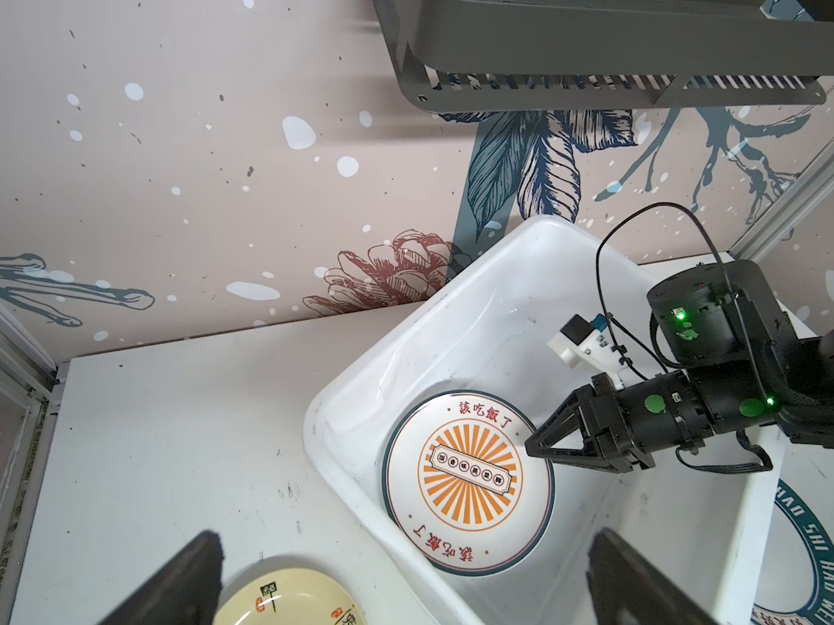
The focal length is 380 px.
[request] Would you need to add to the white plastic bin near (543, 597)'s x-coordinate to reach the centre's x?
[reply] No
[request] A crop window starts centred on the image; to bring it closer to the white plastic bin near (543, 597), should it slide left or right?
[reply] Right
